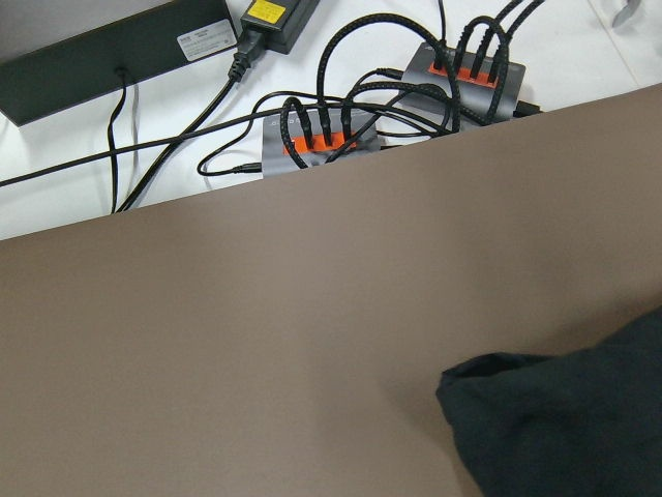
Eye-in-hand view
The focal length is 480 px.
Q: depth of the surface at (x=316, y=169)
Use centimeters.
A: About 33.4 centimeters
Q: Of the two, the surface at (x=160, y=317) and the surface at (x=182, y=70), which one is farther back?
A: The surface at (x=182, y=70)
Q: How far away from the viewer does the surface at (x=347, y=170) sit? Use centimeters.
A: About 33.1 centimeters
